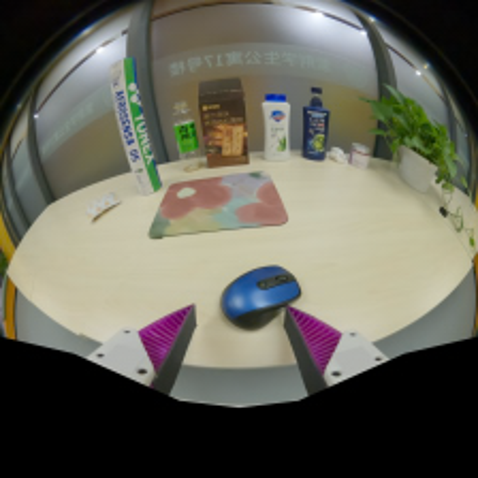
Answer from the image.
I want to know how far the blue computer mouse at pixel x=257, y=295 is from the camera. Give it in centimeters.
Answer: 18.3 centimetres
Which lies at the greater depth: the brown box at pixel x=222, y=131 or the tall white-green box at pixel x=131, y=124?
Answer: The brown box
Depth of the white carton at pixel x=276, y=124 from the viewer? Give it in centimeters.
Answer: 42.7 centimetres
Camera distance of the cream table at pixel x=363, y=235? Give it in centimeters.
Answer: 27.2 centimetres
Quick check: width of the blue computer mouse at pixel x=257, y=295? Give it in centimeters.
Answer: 5.6 centimetres
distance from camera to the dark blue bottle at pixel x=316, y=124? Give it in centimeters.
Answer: 42.2 centimetres
